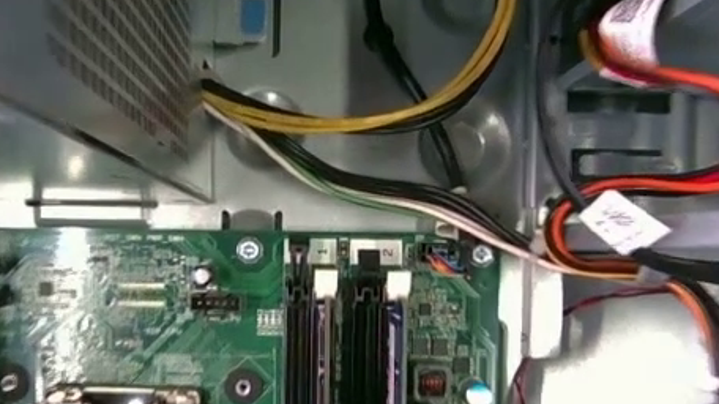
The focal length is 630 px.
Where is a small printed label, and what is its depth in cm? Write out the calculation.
Position in the image: (614, 218)
Opposite edges: (595, 201), (650, 245)
Size in pixels = √((650 − 595)² + (245 − 201)²) = 70 px
True size ≈ 1.4 cm
Distance from the camera = focal length × true size / size in pixels = 630 × 1.4 / 70 = 12.6 cm
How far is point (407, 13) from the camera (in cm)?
20.4
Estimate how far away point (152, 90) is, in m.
0.127
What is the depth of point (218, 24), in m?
0.206
